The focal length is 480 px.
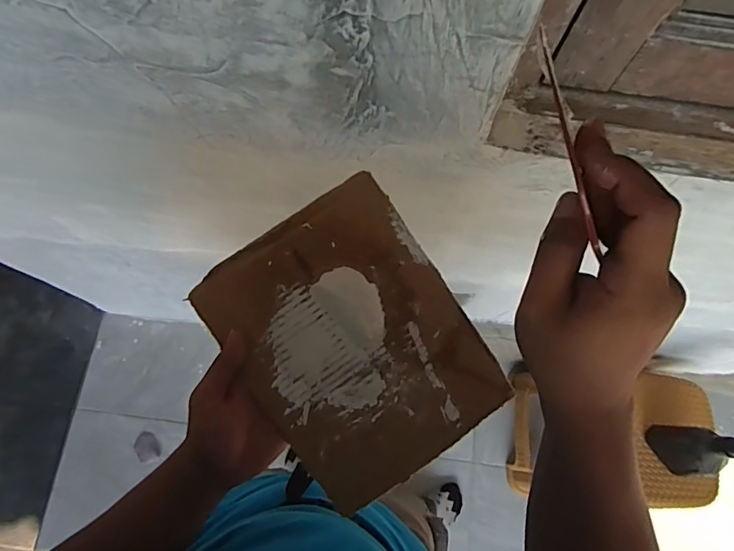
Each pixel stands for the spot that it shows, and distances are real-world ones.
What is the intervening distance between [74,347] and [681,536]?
1872 mm

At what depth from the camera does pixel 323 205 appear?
42.0cm

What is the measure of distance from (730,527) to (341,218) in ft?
5.228

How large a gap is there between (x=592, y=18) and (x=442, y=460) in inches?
50.60

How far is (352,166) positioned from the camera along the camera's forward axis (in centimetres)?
45.7

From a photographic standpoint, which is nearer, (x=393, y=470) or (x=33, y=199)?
(x=393, y=470)

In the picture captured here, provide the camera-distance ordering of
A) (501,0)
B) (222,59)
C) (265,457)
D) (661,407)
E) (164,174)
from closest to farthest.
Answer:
(501,0)
(222,59)
(265,457)
(164,174)
(661,407)

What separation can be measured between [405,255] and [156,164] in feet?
0.991

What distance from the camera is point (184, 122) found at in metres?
0.437

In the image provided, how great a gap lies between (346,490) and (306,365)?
0.112 meters

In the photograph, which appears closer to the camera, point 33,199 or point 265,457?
point 265,457

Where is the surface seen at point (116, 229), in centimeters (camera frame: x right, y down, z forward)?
(-39.0, -7.2, 75.6)

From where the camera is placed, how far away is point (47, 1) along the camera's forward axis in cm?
31.8

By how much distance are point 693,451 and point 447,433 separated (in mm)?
714

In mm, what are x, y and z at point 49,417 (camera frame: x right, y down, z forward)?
(-948, 424, 1447)

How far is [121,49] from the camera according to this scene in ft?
1.152

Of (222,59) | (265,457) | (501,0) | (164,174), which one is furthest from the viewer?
(164,174)

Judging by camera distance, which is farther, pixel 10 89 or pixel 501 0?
pixel 10 89

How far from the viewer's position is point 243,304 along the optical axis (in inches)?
15.99

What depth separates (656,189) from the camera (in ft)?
0.711

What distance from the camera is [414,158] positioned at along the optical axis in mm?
434

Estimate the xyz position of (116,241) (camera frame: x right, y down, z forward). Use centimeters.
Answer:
(-42.2, -5.7, 81.8)

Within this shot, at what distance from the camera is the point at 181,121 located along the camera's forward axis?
1.431ft
